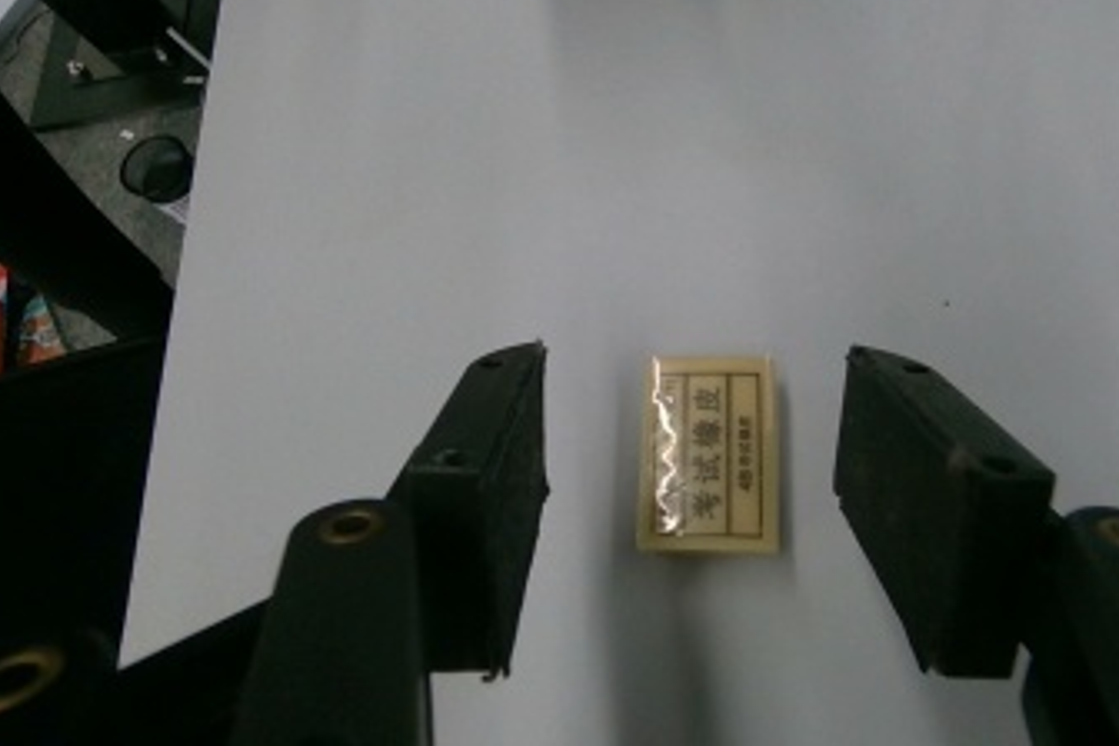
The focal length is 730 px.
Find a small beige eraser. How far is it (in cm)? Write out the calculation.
Position in the image: (707, 484)
Endpoints: (707, 358), (707, 551)
Size in the image = 551 − 358 = 193 px
Physical size ≈ 3.2 cm
Distance from the camera = focal length × physical size ÷ size in the image = 730 × 3.2 ÷ 193 = 12.1 cm
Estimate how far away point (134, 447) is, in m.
0.316
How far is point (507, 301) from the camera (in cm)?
14.8
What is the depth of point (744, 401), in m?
0.121
